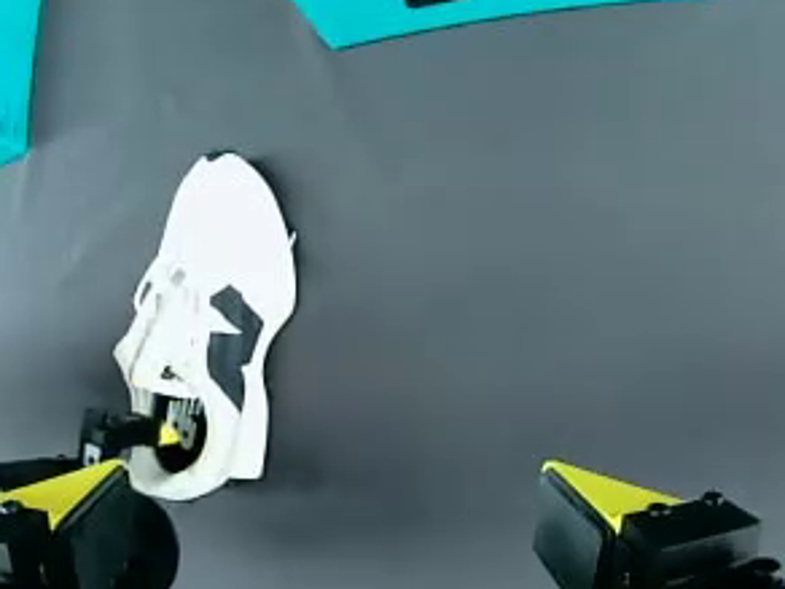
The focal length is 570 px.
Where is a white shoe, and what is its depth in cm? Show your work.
Location: (216, 302)
Endpoints: (134, 314), (272, 341)
Apparent size = sqrt((272 - 134)^2 + (341 - 314)^2) = 141 px
True size ≈ 11.6 cm
Distance = focal length * true size / apparent size = 570 * 11.6 / 141 = 46.9 cm
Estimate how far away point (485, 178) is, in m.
0.44
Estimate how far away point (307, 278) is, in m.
0.48
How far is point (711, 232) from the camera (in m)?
0.38
